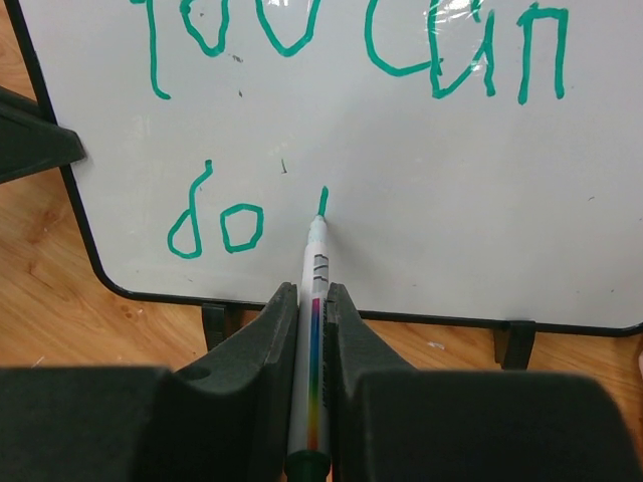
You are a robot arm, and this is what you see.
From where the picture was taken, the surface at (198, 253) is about 226 mm away.
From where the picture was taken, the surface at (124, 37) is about 174 mm away.
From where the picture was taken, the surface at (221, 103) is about 184 mm away.
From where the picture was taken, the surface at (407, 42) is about 163 mm away.
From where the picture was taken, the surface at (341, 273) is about 220 mm away.
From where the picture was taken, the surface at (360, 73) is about 171 mm away.
